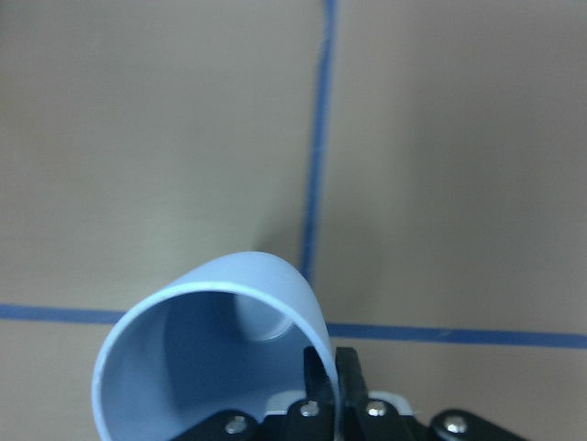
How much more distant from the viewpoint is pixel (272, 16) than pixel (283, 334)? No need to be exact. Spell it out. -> fifty-five millimetres
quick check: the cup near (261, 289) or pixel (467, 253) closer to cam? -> the cup near (261, 289)
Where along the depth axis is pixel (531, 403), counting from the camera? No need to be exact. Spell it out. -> three hundred two millimetres
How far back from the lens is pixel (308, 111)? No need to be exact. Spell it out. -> two hundred ninety-eight millimetres
